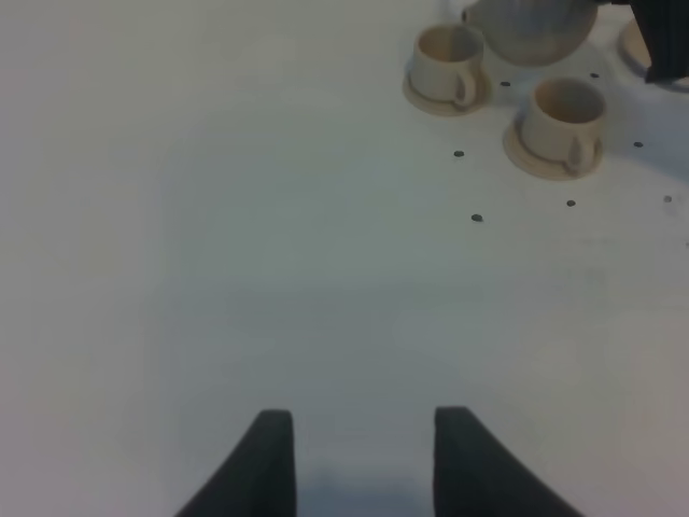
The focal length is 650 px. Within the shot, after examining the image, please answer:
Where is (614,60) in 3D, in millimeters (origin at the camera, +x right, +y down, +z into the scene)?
(203, -155, 508)

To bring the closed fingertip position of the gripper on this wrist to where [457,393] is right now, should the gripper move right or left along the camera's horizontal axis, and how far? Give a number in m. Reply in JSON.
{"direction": "right", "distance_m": 0.053}

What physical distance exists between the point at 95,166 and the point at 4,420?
0.591 feet

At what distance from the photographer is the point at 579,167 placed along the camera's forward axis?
43.7cm

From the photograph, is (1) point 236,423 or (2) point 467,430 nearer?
(2) point 467,430

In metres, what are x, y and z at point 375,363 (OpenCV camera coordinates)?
(0.013, 0.055, 0.357)

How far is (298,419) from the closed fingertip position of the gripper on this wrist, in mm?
222

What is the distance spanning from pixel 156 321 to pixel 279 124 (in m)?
0.173

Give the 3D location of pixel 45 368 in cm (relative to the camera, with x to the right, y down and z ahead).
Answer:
(-16.4, 5.7, 35.5)

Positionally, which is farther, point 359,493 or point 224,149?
point 224,149

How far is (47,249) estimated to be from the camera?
15.82 inches

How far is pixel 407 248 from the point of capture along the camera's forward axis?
0.402m

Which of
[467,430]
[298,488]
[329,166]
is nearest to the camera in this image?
[467,430]

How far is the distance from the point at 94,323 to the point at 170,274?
0.165 ft

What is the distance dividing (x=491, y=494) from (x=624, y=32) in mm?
526

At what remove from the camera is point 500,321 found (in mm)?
372

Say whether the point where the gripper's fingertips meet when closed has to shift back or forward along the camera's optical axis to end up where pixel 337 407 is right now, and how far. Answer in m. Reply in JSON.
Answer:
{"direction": "forward", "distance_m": 0.218}

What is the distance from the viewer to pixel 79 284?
387 millimetres

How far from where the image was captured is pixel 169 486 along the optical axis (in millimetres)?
319

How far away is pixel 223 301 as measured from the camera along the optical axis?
1.246ft

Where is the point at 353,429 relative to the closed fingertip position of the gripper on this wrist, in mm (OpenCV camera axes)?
(-2, 55, 211)

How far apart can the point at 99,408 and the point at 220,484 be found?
0.911 ft

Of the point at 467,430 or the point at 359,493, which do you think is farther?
the point at 359,493

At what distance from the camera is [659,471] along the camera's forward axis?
0.323 m

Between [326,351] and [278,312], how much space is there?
0.038m

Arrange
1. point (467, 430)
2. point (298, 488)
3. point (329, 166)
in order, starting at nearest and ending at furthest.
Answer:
point (467, 430) → point (298, 488) → point (329, 166)

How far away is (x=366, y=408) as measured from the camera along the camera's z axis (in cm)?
34.2
